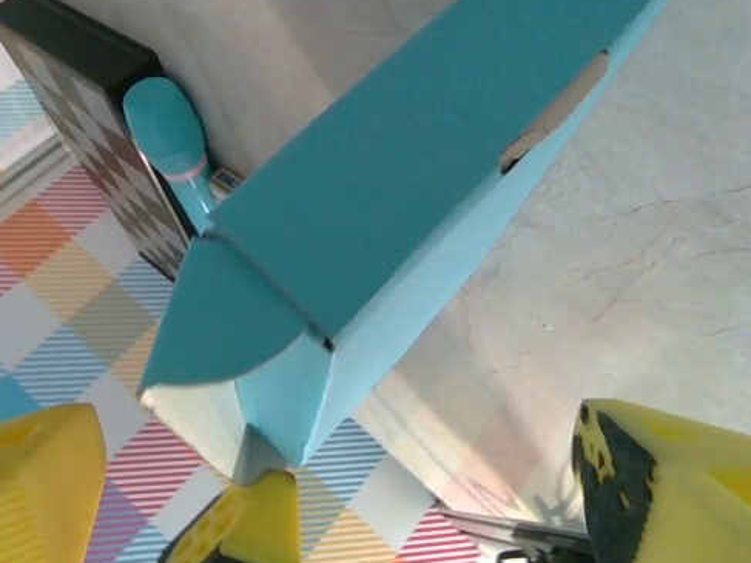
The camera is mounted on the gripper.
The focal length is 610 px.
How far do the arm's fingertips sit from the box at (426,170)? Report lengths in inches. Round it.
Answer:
2 inches
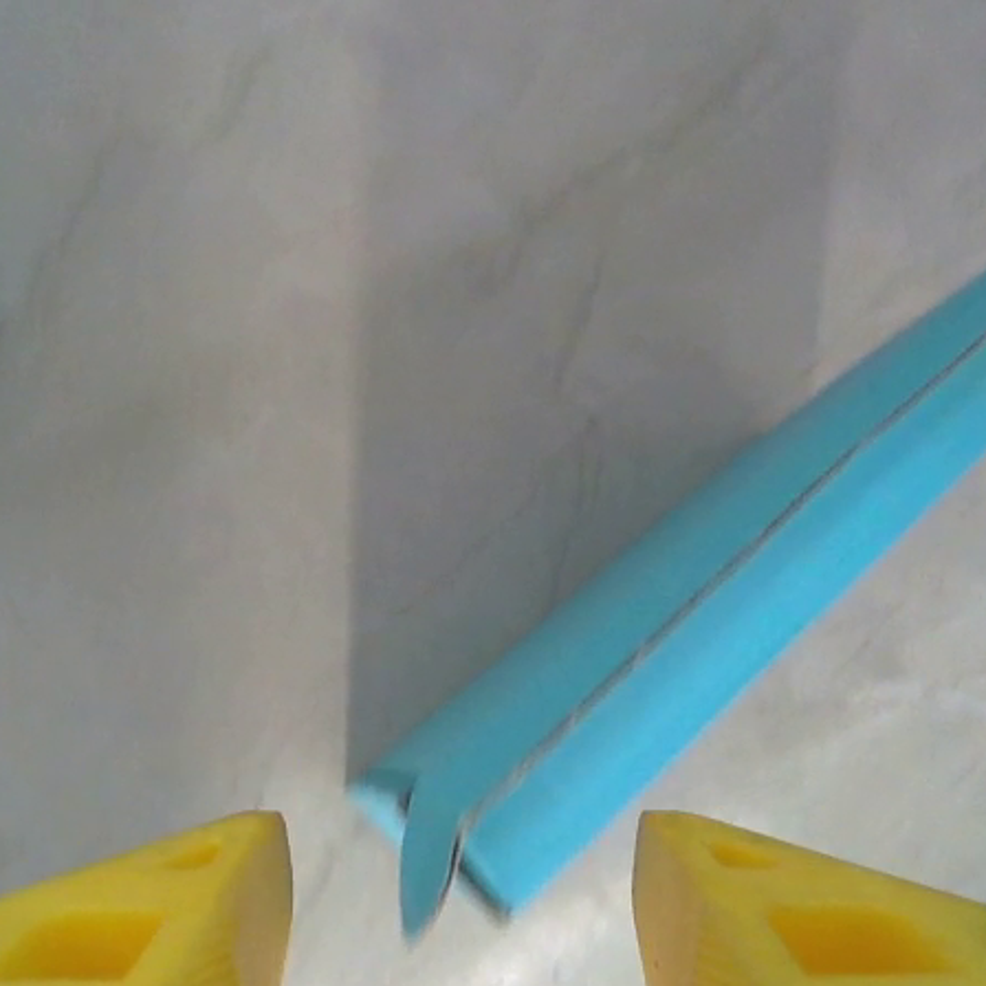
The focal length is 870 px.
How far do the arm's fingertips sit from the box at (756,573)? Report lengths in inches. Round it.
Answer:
4 inches
